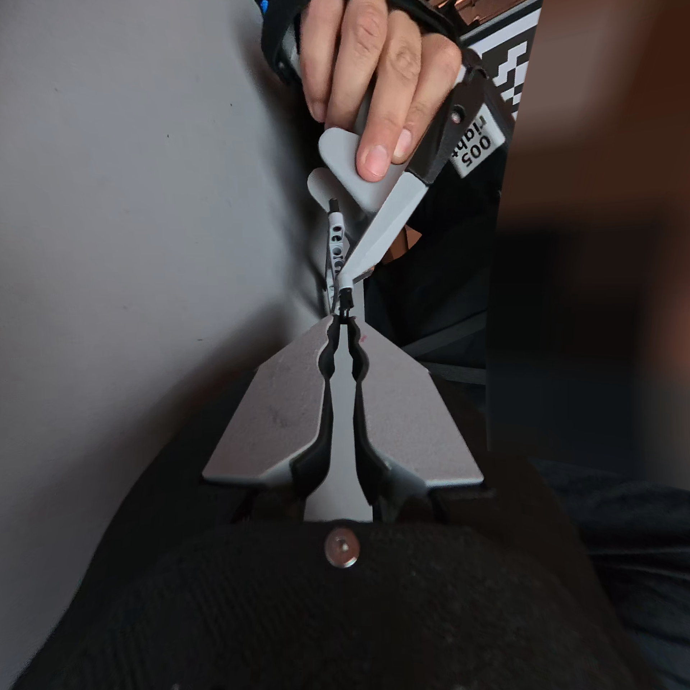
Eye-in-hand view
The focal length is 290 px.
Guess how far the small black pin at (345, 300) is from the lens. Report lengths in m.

~0.143 m

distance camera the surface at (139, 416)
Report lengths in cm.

~8.2 cm

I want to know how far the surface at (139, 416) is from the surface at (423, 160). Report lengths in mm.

~164 mm

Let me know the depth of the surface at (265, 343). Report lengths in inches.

~5.6 in

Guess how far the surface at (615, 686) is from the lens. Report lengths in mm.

~37 mm

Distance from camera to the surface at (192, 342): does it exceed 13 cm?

No

